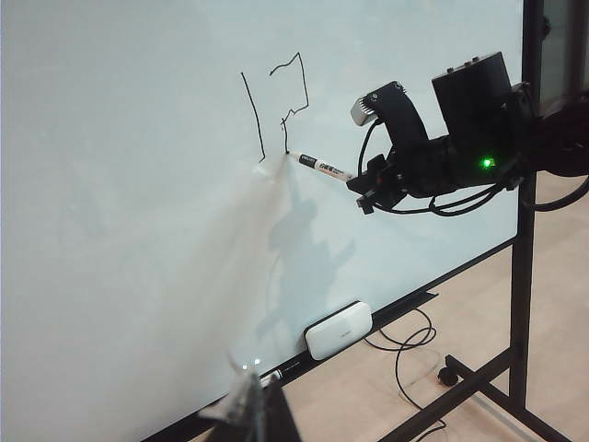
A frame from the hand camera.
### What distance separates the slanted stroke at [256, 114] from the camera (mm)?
about 570 mm

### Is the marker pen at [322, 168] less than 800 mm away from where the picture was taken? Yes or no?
yes

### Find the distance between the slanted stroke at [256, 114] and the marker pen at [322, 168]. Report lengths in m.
about 0.116 m

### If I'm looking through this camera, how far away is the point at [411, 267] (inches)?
about 31.9 in

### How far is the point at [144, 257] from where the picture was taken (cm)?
about 55.6 cm

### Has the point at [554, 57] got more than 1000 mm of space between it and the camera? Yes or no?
yes

